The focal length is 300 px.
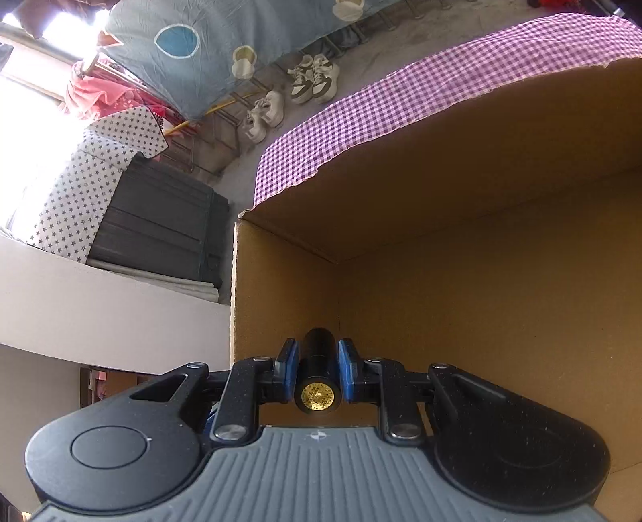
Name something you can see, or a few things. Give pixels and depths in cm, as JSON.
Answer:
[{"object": "gold end cap", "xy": [317, 396], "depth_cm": 10.3}, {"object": "open cardboard box", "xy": [482, 281], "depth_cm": 18.2}, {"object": "dark cabinet", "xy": [161, 225], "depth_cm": 96.3}]

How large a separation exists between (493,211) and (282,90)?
140.8cm

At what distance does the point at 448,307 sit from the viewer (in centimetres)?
19.3

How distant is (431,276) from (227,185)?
133.8cm

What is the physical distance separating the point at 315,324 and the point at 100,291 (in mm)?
768

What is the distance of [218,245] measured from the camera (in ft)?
3.853

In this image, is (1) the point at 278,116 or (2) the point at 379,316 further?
(1) the point at 278,116

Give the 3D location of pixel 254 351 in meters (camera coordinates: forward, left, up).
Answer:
(0.175, 0.038, -0.047)

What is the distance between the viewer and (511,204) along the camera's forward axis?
176 mm

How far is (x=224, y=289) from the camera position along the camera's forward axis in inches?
44.47

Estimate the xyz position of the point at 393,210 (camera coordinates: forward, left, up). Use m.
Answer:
(0.188, -0.048, 0.041)

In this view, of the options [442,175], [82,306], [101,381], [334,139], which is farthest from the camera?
[101,381]

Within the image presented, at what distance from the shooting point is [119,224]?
0.819 m

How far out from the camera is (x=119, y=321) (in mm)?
714

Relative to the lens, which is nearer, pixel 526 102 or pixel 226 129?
pixel 526 102

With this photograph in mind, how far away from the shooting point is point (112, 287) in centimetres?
71.9

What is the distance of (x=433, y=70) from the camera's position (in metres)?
0.252

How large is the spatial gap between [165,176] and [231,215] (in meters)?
0.354
